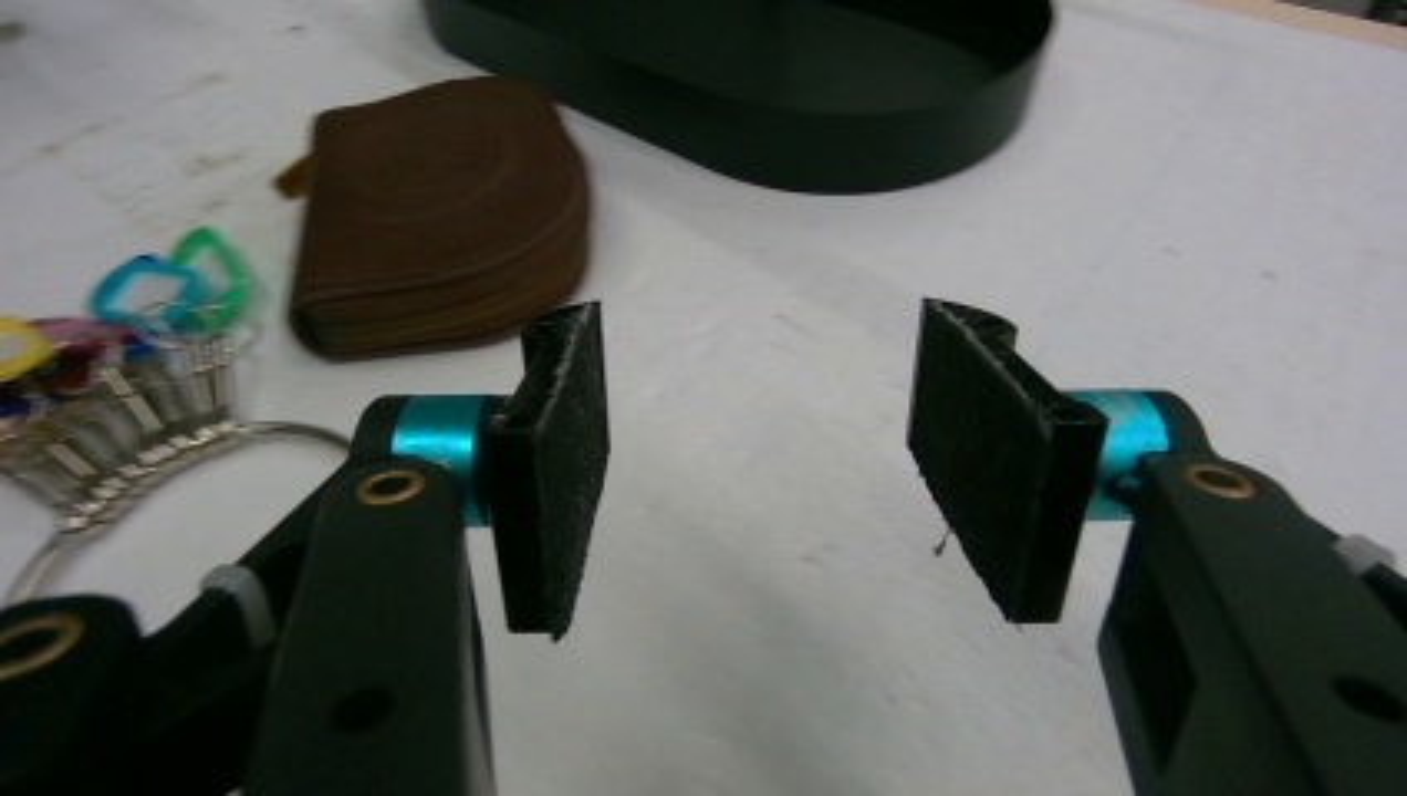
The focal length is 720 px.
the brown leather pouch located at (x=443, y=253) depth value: 19.1 centimetres.
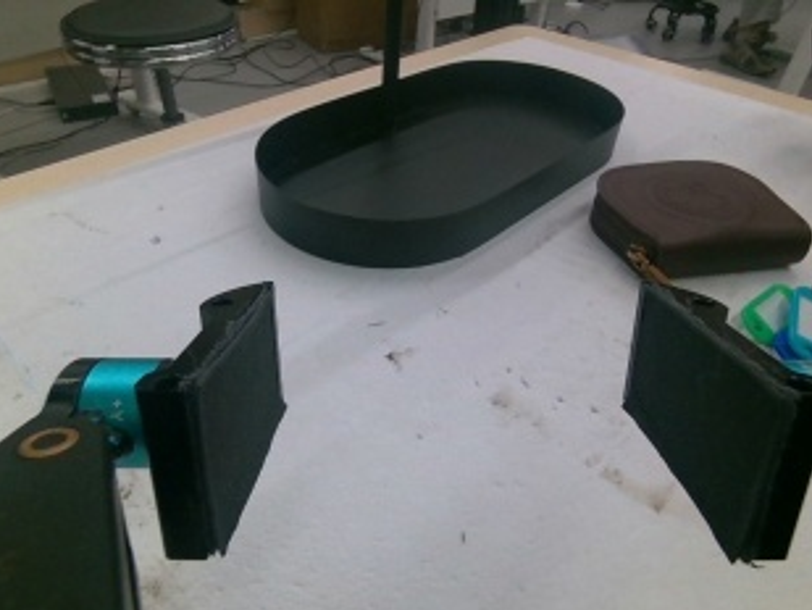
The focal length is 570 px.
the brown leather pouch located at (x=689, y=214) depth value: 31.3 centimetres.
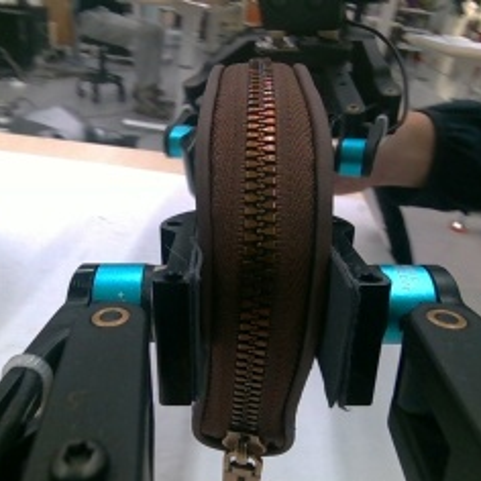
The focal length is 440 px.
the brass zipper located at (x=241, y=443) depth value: 9.9 centimetres.
